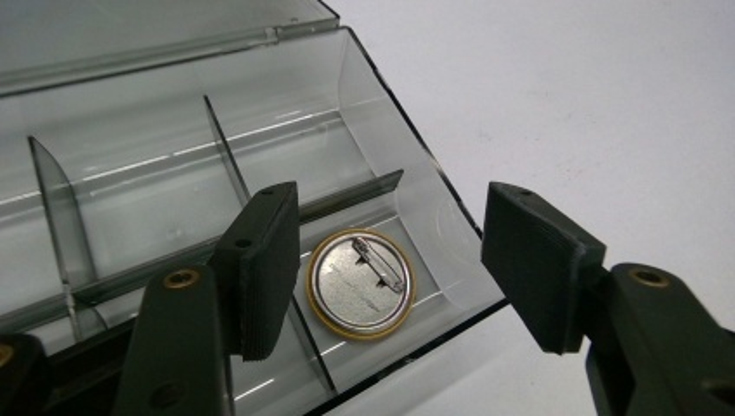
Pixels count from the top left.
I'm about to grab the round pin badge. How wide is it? 4.4 cm
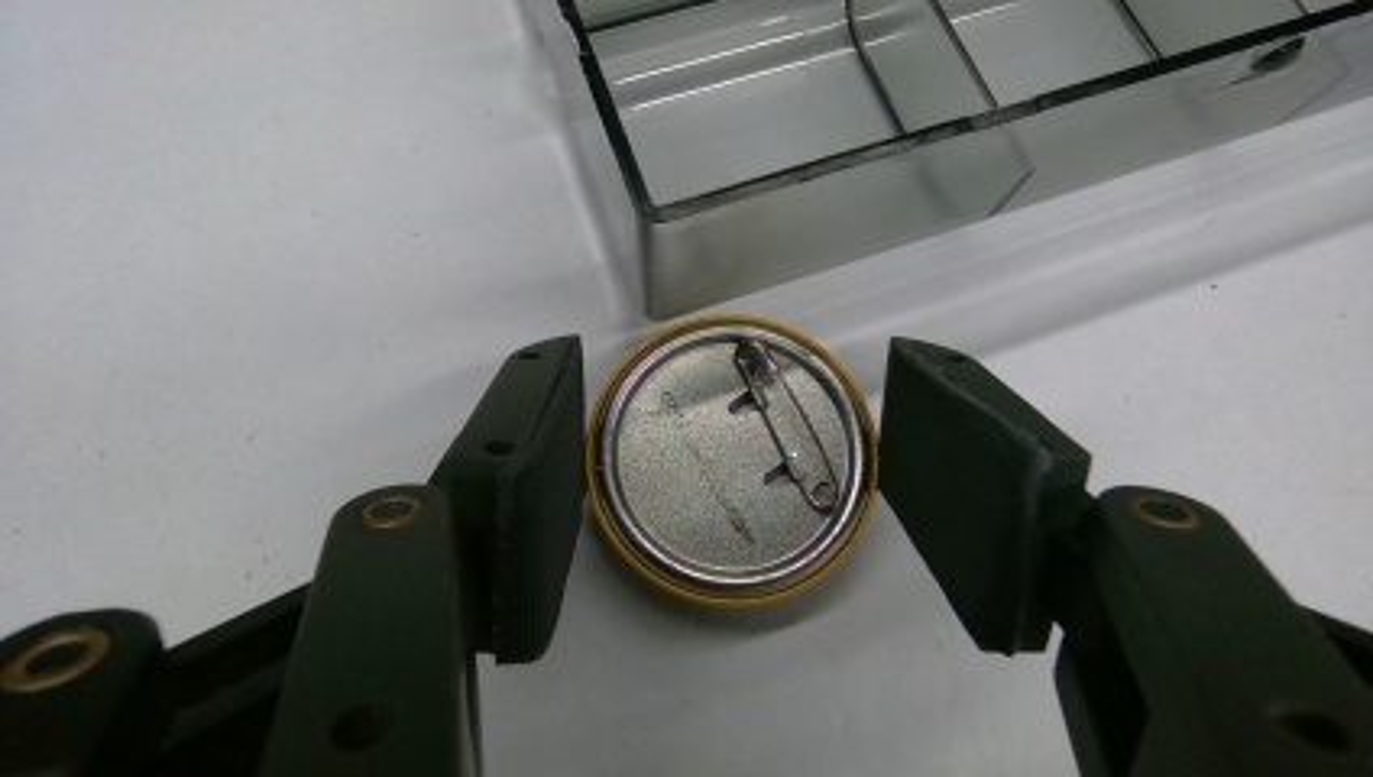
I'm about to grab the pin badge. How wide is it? 4.0 cm
